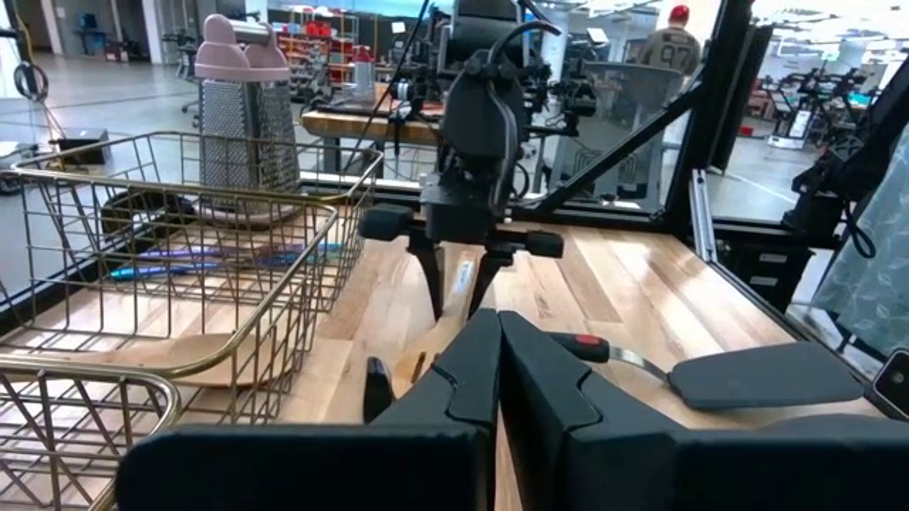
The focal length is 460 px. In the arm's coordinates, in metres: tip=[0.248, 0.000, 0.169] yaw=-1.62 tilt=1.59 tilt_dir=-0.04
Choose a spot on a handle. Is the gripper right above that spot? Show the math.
Handle: pixel (588, 347)
Where the gripper would land: below the image
Gap right in the image ≈ 0.113 m
Gap up in the image ≈ 0.252 m
Image right, in the arm's axes = (cos(yaw), sin(yaw)) = (cos(-1.62), sin(-1.62)) = (-0.049, -0.999)
Image up, in the arm's axes = (-sin(yaw), cos(yaw)) = (0.999, -0.049)
Move = gap right × image right + gap up × image up = 0.113 × (-0.049, -0.999) + 0.252 × (0.999, -0.049) = (0.246, -0.125) m
Goal = tip + move = (0.248, 0.000) + (0.246, -0.125) = (0.494, -0.125) m
Length of the move = √(0.246² + (-0.125)²) = 0.276 m
Lined up (within 0.02 m)? 0.276 ≥ 0.02, so no
